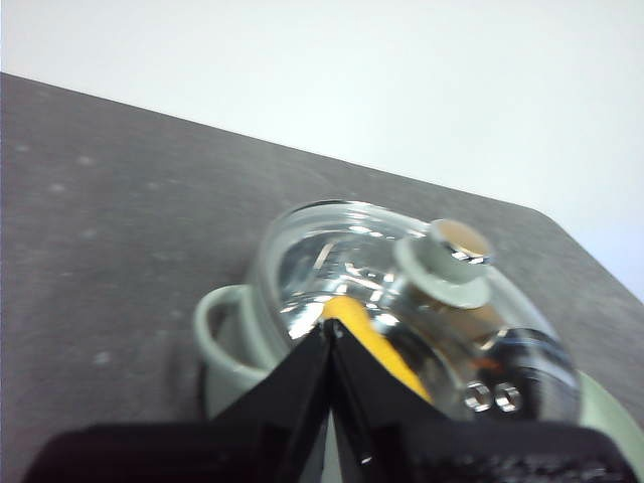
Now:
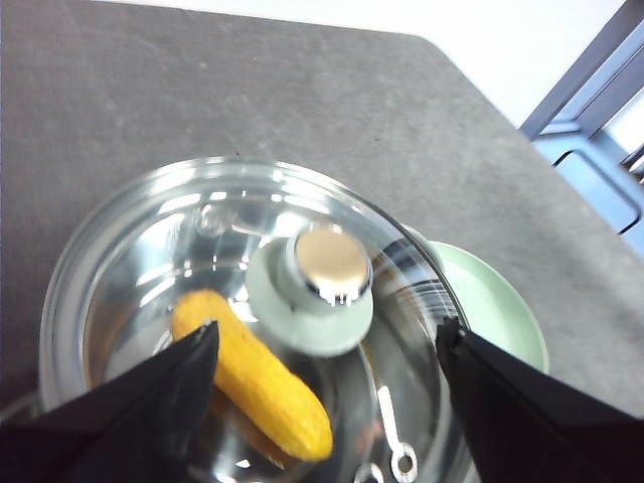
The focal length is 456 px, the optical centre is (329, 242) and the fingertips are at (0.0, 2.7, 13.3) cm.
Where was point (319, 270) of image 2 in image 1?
[454, 242]
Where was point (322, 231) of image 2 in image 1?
[458, 226]
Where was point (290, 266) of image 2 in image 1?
[433, 235]
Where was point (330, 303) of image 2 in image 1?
[460, 261]
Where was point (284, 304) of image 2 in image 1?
[423, 268]
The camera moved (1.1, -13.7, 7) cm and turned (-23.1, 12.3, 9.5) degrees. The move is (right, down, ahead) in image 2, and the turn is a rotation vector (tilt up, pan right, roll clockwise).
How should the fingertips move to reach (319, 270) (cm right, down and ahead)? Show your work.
Match in image 1: (454, 242)
Lens distortion: small
Corrected for the turn = (454, 242) rotated by (23.1, -12.3, -9.5) degrees = (341, 37)
Parallax in y = 37 − 270 = -233 px
Pixels from centre = 37 − 242 = -205 px
Depth = (focal length × move down − pixels from centre × move ahead) / parallax = (456 × (-13.7) − (-205) × 7) / (-233) = (-6247.2 − (-1435)) / (-233) = -4812.2 / (-233) = 20.7 cm
Right of the camera = (x − centre x) × depth / focal length = (319 − 329) × 20.7 / 456 = -0.5 cm
Down from the camera = (y − centre y) × depth / focal length = (270 − 242) × 20.7 / 456 = 1.3 cm
From the fingertips = (right, down, depth) − fingertips = (-0.5, 1.3, 20.7) − (0.0, 2.7, 13.3) = (-0.5, -1.4, 7.4) cm
Between the fingers? no
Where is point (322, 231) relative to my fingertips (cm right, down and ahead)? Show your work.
Match in image 1: (458, 226)
Lens distortion: small
Corrected for the turn = (458, 226) rotated by (23.1, -12.3, -9.5) degrees = (343, 18)
Parallax in y = 18 − 231 = -213 px
Pixels from centre = 18 − 242 = -224 px
Depth = (focal length × move down − pixels from centre × move ahead) / parallax = (456 × (-13.7) − (-224) × 7) / (-213) = (-6247.2 − (-1568)) / (-213) = -4679.2 / (-213) = 22.0 cm
Right of the camera = (x − centre x) × depth / focal length = (322 − 329) × 22.0 / 456 = -0.3 cm
Down from the camera = (y − centre y) × depth / focal length = (231 − 242) × 22.0 / 456 = -0.5 cm
From the fingertips = (right, down, depth) − fingertips = (-0.3, -0.5, 22.0) − (0.0, 2.7, 13.3) = (-0.3, -3.2, 8.7) cm
Between the fingers? no
